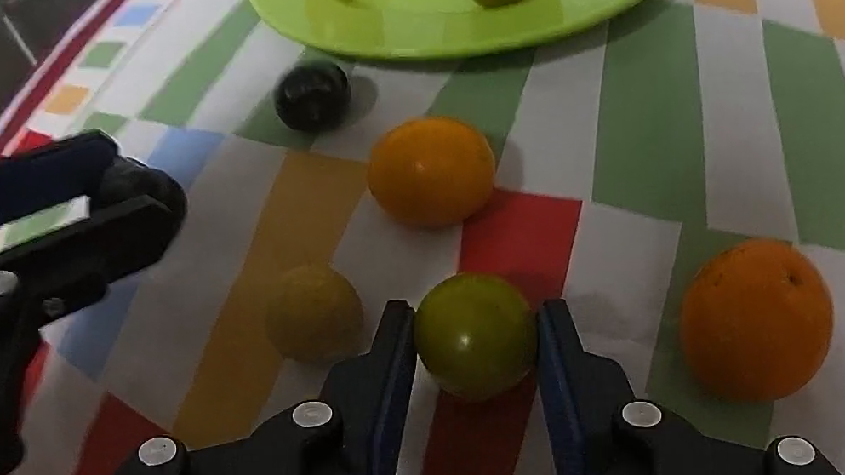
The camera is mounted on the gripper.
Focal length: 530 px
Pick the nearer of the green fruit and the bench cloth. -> The green fruit.
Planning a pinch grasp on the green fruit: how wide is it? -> 2.8 cm.
